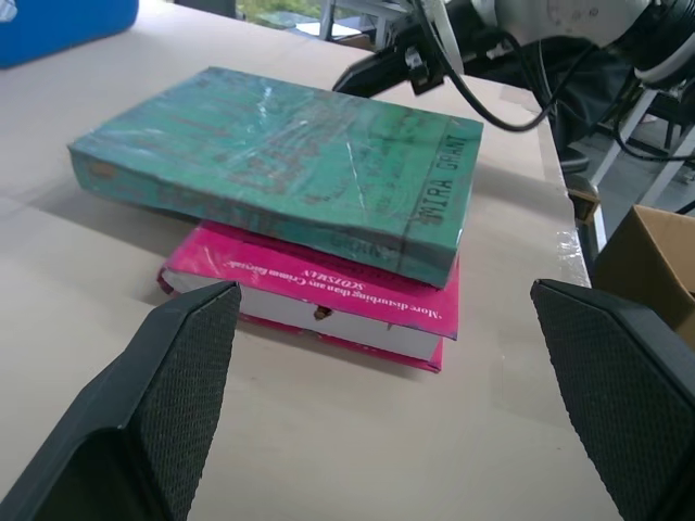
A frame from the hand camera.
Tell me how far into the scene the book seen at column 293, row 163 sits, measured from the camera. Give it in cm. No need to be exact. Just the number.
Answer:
25
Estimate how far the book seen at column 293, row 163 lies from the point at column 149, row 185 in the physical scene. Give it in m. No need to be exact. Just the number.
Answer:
0.08
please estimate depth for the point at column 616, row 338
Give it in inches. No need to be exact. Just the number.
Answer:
3
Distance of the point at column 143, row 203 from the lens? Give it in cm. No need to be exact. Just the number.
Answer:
24
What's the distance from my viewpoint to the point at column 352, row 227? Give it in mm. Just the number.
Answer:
214
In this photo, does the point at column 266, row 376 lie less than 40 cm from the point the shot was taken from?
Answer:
yes
